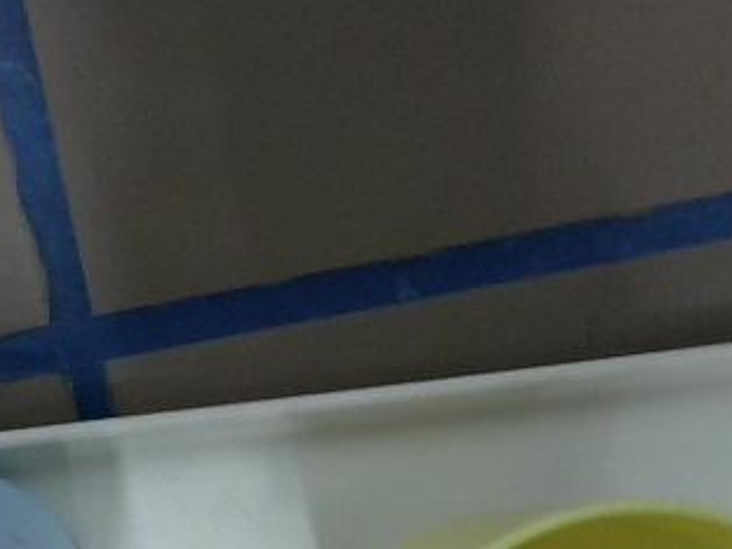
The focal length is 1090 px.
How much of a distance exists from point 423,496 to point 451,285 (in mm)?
47

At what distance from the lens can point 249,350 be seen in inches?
9.17

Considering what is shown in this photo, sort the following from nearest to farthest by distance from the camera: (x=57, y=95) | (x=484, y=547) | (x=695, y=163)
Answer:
(x=484, y=547)
(x=57, y=95)
(x=695, y=163)

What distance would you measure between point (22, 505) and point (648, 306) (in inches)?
5.52

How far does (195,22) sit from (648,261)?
4.28 inches

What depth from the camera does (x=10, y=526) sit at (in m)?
0.20

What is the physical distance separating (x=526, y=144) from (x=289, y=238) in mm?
54

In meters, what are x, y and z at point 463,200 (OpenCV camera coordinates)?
(0.020, -0.015, 0.236)

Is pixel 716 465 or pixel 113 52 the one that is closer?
pixel 113 52

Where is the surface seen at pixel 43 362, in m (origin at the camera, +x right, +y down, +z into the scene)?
(-0.069, 0.019, 0.227)

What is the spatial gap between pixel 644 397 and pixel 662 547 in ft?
0.20

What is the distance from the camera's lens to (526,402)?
0.24m

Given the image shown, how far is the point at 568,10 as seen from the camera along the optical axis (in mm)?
235

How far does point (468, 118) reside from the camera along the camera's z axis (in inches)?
9.22

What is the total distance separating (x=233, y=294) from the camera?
231 mm

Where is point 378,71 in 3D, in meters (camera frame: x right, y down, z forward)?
(0.002, -0.042, 0.231)

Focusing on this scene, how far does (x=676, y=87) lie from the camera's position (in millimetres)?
240

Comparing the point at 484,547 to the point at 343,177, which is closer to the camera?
the point at 484,547

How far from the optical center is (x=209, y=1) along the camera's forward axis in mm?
224

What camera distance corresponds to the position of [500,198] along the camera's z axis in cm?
23.7

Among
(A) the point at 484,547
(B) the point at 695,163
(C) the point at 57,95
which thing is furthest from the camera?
(B) the point at 695,163
